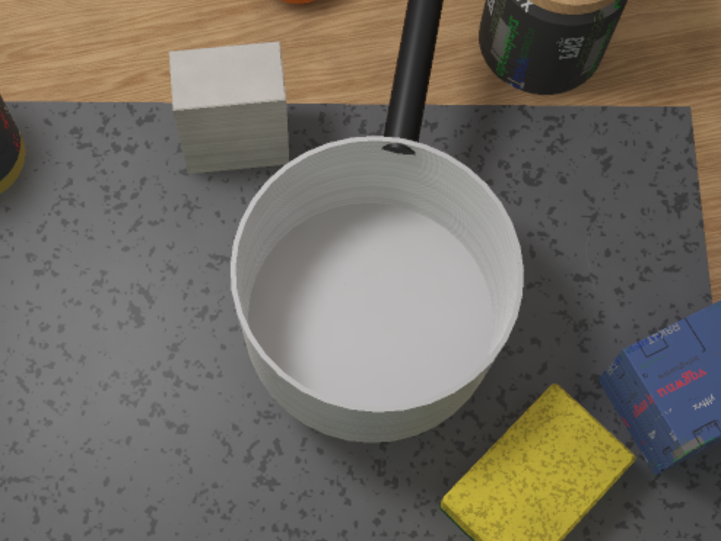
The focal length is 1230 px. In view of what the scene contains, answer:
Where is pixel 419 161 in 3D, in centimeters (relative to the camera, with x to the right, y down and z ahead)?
(3.6, -6.7, 75.6)

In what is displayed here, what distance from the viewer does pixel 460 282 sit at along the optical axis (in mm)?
808

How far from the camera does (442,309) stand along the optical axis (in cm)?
80.2

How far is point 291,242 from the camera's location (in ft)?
2.670

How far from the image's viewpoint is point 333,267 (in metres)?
0.809

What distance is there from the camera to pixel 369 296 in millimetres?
803

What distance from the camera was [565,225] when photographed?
2.720 ft

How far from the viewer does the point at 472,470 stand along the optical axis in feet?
2.436

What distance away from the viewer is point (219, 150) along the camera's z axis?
804 mm

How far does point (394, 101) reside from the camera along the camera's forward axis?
2.457ft
